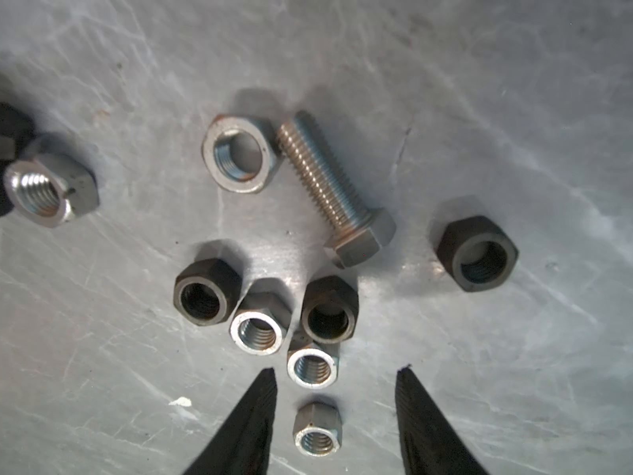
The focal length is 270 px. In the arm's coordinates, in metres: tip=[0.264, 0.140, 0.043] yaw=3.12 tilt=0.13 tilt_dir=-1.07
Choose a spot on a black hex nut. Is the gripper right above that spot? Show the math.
Black hex nut: at (329, 319)
Where the gripper would land: (341, 344)
Gap right in the picture ≈ -0.006 m
Gap up in the picture ≈ 0.006 m
Picture right, in the arm's axes = (cos(yaw), sin(yaw)) = (cos(3.12), sin(3.12)) = (-1.000, 0.022)
Picture up, in the arm's axes = (-sin(yaw), cos(yaw)) = (-0.022, -1.000)
Move = gap right × picture right + gap up × picture up = -0.006 × (-1.000, 0.022) + 0.006 × (-0.022, -1.000) = (0.006, -0.006) m
Target = tip + move = (0.264, 0.140) + (0.006, -0.006) = (0.270, 0.134) m
Distance to move = √(0.006² + (-0.006)²) = 0.008 m
Lined up (within 0.02 m)? 0.008 < 0.02, so yes
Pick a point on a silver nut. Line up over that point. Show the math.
Silver nut: at (316, 432)
Where the gripper would land: (341, 344)
Gap right in the picture ≈ -0.013 m
Gap up in the picture ≈ -0.065 m
Picture right, in the arm's axes = (cos(yaw), sin(yaw)) = (cos(3.12), sin(3.12)) = (-1.000, 0.022)
Picture up, in the arm's axes = (-sin(yaw), cos(yaw)) = (-0.022, -1.000)
Move = gap right × picture right + gap up × picture up = -0.013 × (-1.000, 0.022) + (-0.065) × (-0.022, -1.000) = (0.014, 0.065) m
Target = tip + move = (0.264, 0.140) + (0.014, 0.065) = (0.278, 0.205) m
Distance to move = √(0.014² + 0.065²) = 0.066 m
Lined up already (within 0.02 m)? 0.066 ≥ 0.02, so no
